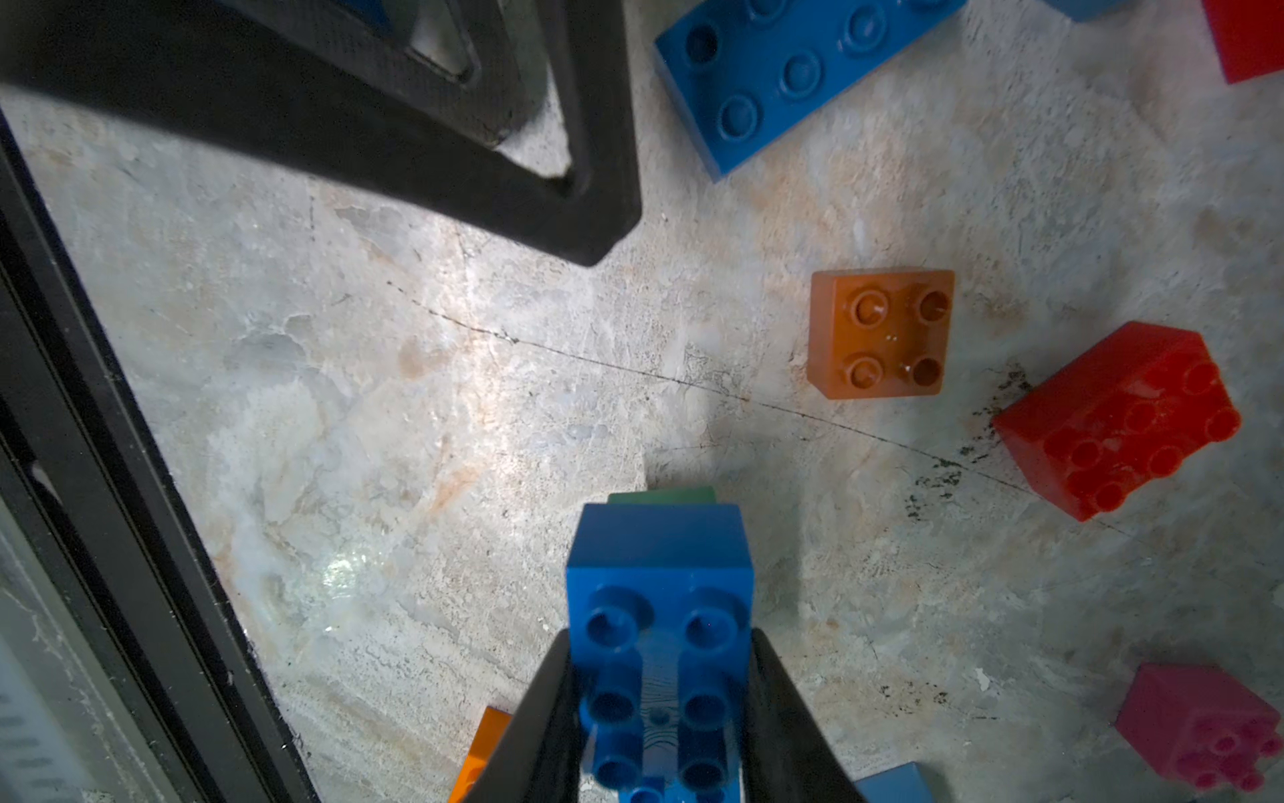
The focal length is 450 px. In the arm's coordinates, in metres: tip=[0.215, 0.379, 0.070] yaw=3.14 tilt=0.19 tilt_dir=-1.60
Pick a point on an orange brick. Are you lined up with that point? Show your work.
Orange brick: pixel (880, 316)
Going straight down, the gripper lands at: (652, 655)
Gap right in the image ≈ 0.059 m
Gap up in the image ≈ 0.062 m
Image right, in the arm's axes = (cos(yaw), sin(yaw)) = (cos(3.14), sin(3.14)) = (-1.000, 0.002)
Image up, in the arm's axes = (-sin(yaw), cos(yaw)) = (-0.002, -1.000)
Move = gap right × image right + gap up × image up = 0.059 × (-1.000, 0.002) + 0.062 × (-0.002, -1.000) = (-0.059, -0.062) m
Target = tip + move = (0.215, 0.379) + (-0.059, -0.062) = (0.156, 0.317) m
Distance to move = √((-0.059)² + (-0.062)²) = 0.086 m
Lined up (within 0.02 m)? 0.086 ≥ 0.02, so no
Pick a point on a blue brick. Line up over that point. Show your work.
Blue brick: pixel (756, 59)
Going straight down, the gripper lands at: (652, 655)
Gap right in the image ≈ 0.024 m
Gap up in the image ≈ 0.116 m
Image right, in the arm's axes = (cos(yaw), sin(yaw)) = (cos(3.14), sin(3.14)) = (-1.000, 0.002)
Image up, in the arm's axes = (-sin(yaw), cos(yaw)) = (-0.002, -1.000)
Move = gap right × image right + gap up × image up = 0.024 × (-1.000, 0.002) + 0.116 × (-0.002, -1.000) = (-0.024, -0.116) m
Target = tip + move = (0.215, 0.379) + (-0.024, -0.116) = (0.191, 0.263) m
Distance to move = √((-0.024)² + (-0.116)²) = 0.118 m
Lined up before moving (within 0.02 m)? 0.118 ≥ 0.02, so no
